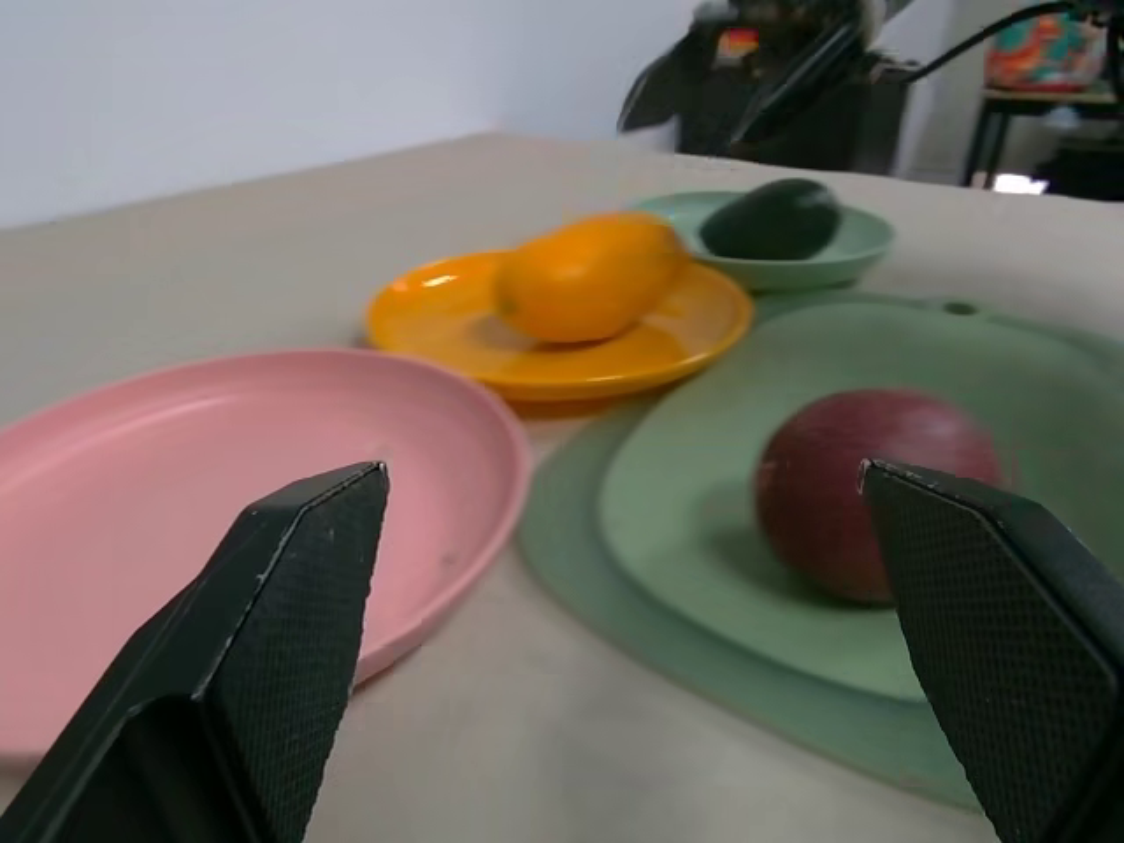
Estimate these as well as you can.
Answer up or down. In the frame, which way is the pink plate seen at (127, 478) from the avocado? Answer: Down
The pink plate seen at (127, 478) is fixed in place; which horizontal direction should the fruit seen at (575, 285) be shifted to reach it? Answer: Left
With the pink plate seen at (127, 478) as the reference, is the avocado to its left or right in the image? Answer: Right
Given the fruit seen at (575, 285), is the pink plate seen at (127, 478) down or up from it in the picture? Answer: Down
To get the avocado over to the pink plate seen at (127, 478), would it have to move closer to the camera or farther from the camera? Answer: Closer
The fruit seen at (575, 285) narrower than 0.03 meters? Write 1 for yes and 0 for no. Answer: 0
